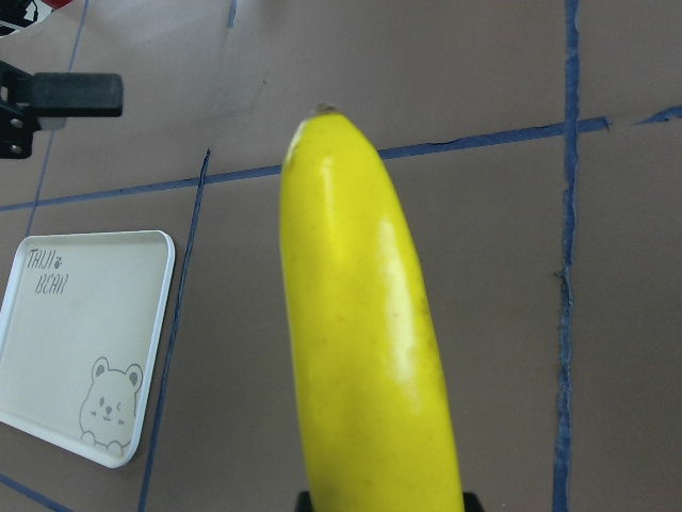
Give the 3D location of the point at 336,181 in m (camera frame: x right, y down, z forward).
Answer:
(-0.002, -0.019, 0.127)

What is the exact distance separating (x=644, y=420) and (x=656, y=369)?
3.2 cm

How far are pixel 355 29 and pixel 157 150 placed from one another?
1.015 feet

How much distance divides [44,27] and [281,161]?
0.769 meters

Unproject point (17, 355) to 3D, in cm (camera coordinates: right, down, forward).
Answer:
(-47.3, 14.8, 71.5)

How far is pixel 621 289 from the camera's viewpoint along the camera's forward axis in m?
0.321

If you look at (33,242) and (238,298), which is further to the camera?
(33,242)

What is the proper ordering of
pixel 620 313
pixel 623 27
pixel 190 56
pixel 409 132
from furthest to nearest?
pixel 190 56
pixel 409 132
pixel 623 27
pixel 620 313

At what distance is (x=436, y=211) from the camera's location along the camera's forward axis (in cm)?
40.7

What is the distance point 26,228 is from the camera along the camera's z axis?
801 millimetres

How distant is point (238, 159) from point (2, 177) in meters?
0.616

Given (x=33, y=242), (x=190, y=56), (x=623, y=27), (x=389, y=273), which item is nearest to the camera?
(x=389, y=273)

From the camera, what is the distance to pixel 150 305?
1.893 ft

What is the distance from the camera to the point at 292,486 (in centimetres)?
41.9

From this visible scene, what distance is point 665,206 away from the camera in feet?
1.045

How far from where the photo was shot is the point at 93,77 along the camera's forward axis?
28.5cm

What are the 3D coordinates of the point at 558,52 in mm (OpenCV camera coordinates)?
(168, -156, 381)

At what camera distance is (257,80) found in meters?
0.571

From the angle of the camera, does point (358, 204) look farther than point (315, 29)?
No

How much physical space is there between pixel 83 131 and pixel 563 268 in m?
0.734

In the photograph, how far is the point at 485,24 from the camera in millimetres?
424

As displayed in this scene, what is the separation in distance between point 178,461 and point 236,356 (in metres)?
0.123

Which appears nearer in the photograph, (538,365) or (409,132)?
(538,365)
